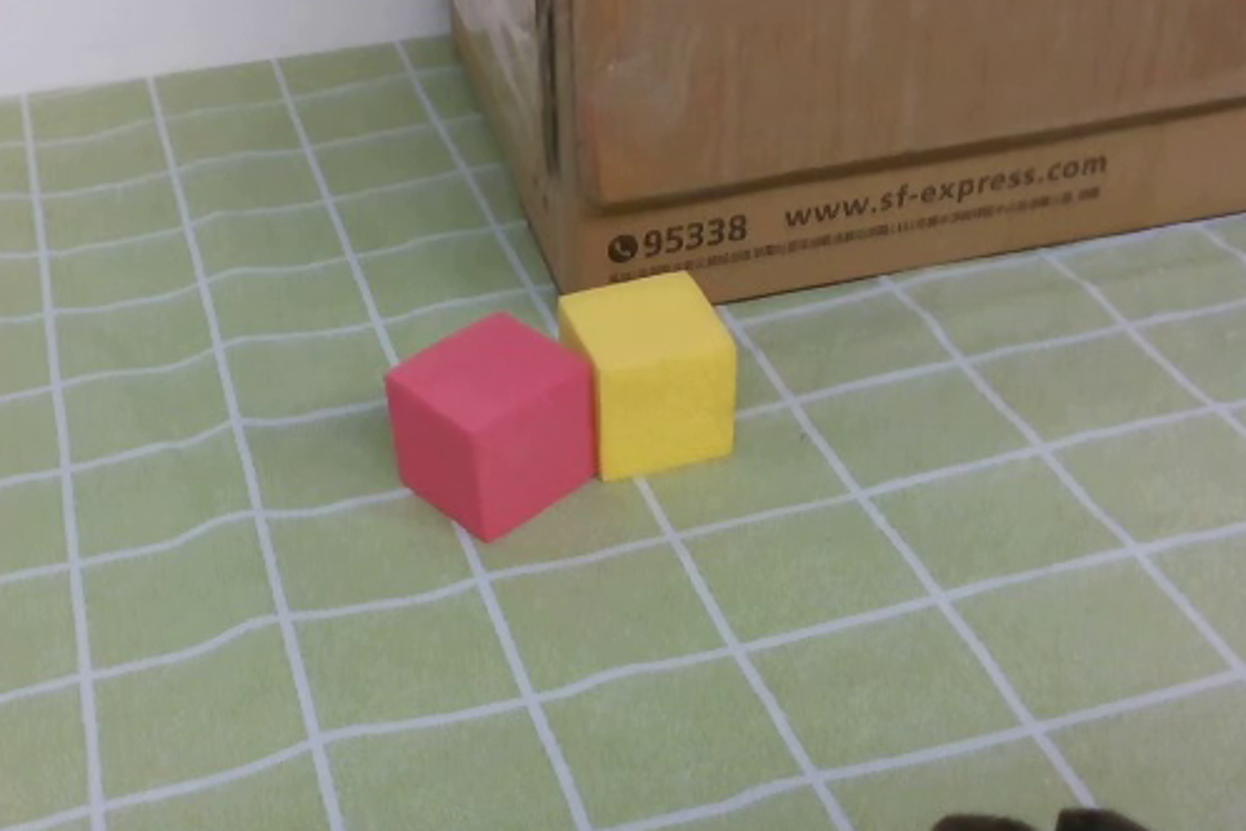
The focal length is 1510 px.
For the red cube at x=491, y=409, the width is 5.8 cm.
